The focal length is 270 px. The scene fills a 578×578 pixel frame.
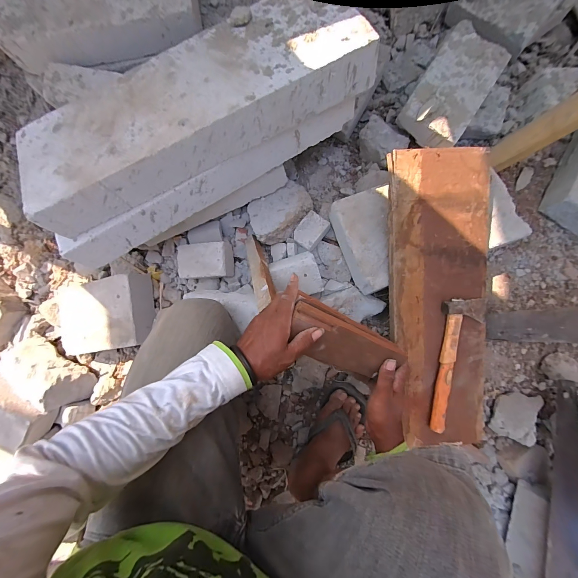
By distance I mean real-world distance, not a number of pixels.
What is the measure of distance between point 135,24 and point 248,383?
0.710 meters

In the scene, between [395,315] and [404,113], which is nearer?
[395,315]

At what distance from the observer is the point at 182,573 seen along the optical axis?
7.64 inches

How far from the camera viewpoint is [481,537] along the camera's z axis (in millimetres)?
194

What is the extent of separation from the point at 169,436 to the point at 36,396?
518 millimetres

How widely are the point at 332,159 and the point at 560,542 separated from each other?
2.924ft

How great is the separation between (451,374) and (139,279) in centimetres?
72.2

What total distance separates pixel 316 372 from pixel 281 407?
120 millimetres

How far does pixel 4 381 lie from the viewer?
2.000 feet

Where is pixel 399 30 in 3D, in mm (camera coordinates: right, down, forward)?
(293, -684, 709)

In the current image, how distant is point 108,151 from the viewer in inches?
16.90

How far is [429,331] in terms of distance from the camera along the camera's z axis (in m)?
0.515

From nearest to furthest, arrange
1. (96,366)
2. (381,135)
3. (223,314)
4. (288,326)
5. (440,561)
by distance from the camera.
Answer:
1. (440,561)
2. (288,326)
3. (223,314)
4. (381,135)
5. (96,366)

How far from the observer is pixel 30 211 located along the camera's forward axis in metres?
0.422

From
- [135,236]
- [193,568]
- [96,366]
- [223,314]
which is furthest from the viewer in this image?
[96,366]

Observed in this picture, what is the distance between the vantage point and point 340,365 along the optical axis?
1.438 feet

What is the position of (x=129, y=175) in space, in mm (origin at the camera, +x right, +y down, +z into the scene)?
(-255, -181, 427)

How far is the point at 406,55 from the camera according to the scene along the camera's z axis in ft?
2.280

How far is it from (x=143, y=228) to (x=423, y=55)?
80.4cm

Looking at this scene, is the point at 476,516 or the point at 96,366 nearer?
the point at 476,516

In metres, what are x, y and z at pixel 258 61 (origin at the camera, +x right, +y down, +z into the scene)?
(-0.049, -0.360, 0.423)

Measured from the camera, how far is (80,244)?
0.489 m

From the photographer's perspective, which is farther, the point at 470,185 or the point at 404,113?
the point at 404,113
